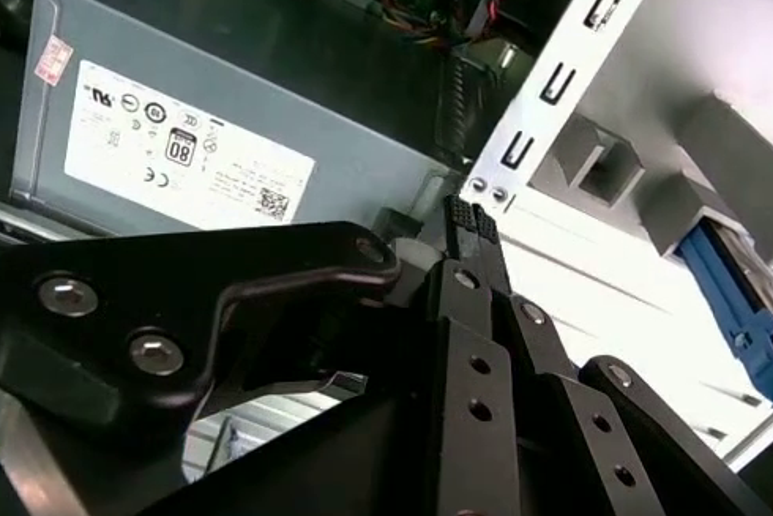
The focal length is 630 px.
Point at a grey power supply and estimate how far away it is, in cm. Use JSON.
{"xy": [216, 142], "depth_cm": 20.4}
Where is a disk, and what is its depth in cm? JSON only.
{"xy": [753, 330], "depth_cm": 26.9}
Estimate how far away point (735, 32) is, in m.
0.317
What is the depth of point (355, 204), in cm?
21.3
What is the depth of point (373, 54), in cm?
26.2
